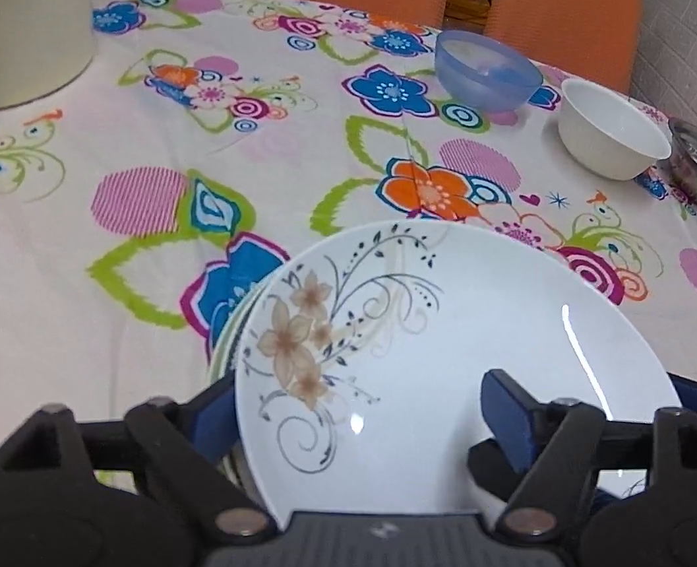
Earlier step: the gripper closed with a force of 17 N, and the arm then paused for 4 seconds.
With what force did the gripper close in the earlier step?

The gripper closed with a force of 17 N.

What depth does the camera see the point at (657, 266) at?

32 centimetres

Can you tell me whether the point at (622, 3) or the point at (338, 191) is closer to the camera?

the point at (338, 191)

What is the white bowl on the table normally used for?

It is normally used for holding or serving food, such as soup or rice.

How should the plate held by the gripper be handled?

It should be gripped firmly but gently and set down slowly so that it does not chip or slip.

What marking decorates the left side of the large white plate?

It is decorated with tan or brownish flowers and dark curling vines with small leaves.

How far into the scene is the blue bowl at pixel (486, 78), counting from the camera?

35 centimetres

